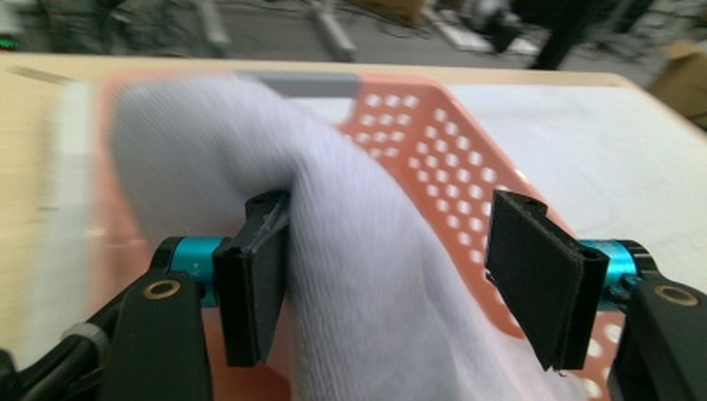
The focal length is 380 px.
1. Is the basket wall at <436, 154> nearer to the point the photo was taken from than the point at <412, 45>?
Yes
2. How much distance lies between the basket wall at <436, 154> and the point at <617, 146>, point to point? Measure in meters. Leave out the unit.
0.342
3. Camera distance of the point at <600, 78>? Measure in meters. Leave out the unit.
0.695
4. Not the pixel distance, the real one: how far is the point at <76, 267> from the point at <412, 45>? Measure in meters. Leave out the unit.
2.146
